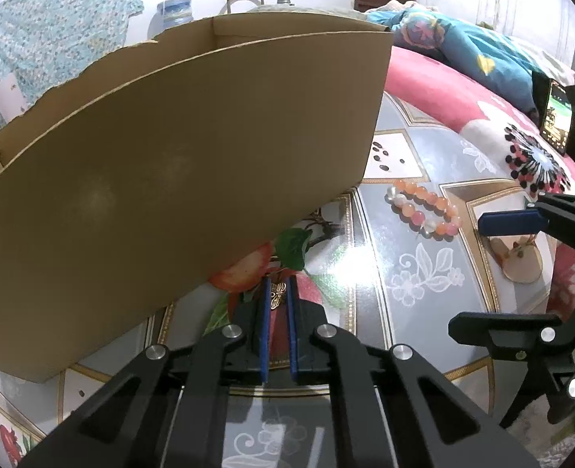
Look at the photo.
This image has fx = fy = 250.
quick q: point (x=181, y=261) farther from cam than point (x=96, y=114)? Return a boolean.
True

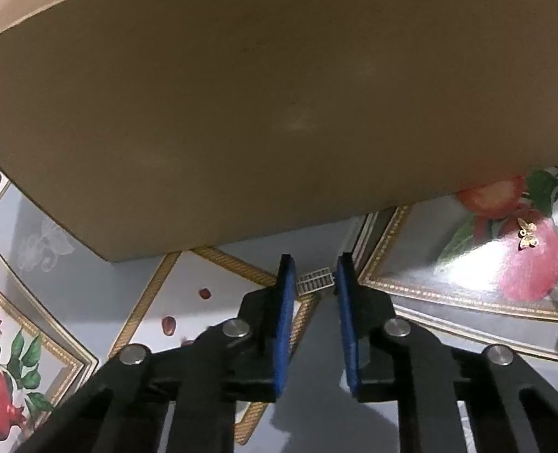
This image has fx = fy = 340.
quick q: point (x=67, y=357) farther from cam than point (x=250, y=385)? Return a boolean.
True

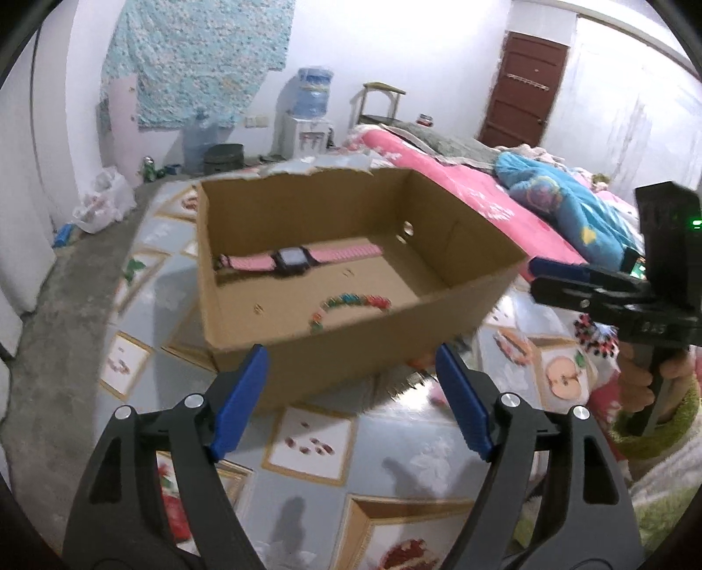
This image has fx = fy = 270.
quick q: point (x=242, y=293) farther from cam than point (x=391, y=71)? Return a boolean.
False

